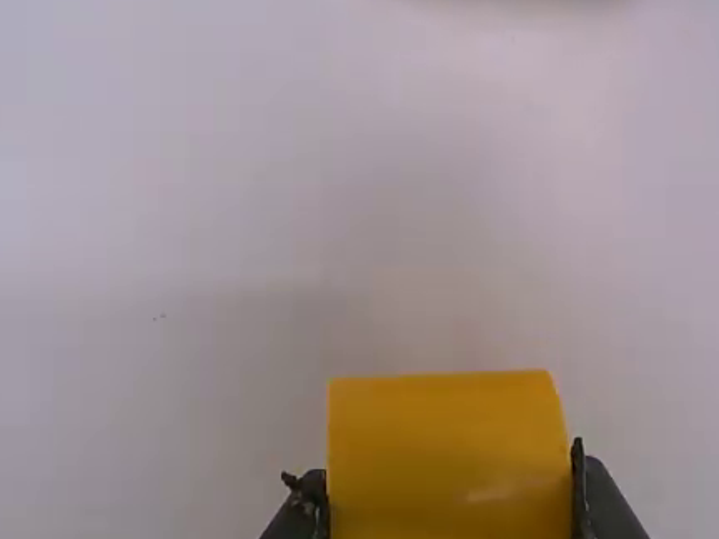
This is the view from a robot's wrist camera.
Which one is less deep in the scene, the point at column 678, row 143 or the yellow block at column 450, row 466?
yellow block at column 450, row 466
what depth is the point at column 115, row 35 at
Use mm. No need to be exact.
126
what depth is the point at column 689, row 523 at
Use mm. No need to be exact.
127
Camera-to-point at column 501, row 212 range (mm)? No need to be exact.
122
